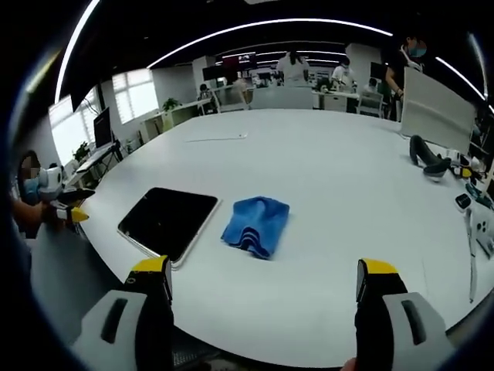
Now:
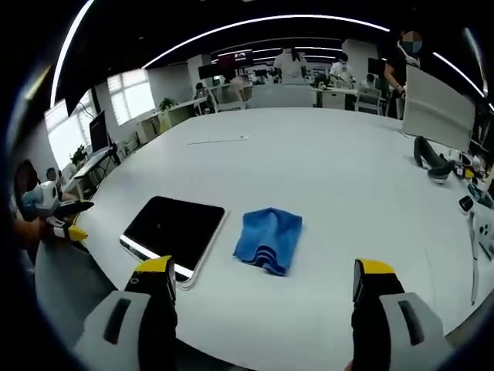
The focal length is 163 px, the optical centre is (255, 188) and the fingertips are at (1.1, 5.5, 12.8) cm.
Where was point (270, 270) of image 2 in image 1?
[255, 253]
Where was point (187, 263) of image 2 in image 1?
[178, 246]
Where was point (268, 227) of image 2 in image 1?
[255, 214]
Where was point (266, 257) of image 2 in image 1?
[250, 239]
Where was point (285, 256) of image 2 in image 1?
[270, 239]
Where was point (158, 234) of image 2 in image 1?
[154, 221]
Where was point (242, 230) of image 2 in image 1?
[232, 217]
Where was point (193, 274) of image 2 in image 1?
[182, 255]
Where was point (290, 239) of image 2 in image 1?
[276, 224]
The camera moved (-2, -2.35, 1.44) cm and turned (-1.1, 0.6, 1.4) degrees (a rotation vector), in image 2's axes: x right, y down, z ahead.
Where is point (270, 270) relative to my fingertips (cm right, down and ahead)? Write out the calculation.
Match in image 1: (255, 253)
Lens distortion: too large to triangulate
Depth by eye ≈ 19.7 cm
Right of the camera ≈ 2.0 cm
Down from the camera ≈ 10.9 cm
From the fingertips = (right, down, depth) − fingertips = (2.0, 10.9, 19.7) − (1.1, 5.5, 12.8) = (0.9, 5.4, 6.9) cm
Between the fingers? no
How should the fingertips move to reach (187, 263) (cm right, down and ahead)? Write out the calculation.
Match in image 1: (178, 246)
Lens distortion: too large to triangulate
Depth by eye ≈ 21.3 cm
Right of the camera ≈ -10.3 cm
Down from the camera ≈ 11.6 cm
From the fingertips = (right, down, depth) − fingertips = (-10.3, 11.6, 21.3) − (1.1, 5.5, 12.8) = (-11.4, 6.1, 8.5) cm
Between the fingers? no
